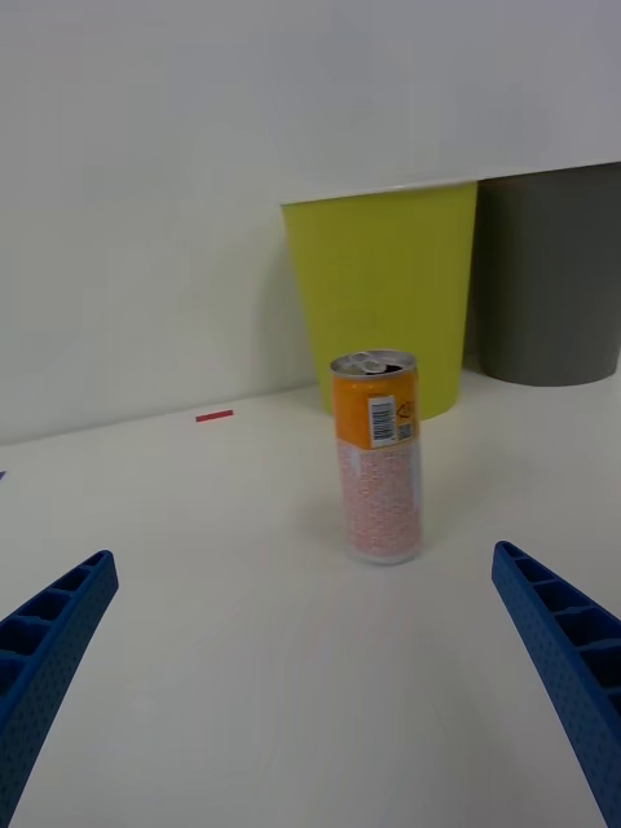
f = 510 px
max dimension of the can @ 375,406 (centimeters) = 13.8
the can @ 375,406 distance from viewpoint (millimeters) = 289
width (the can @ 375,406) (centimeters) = 4.9
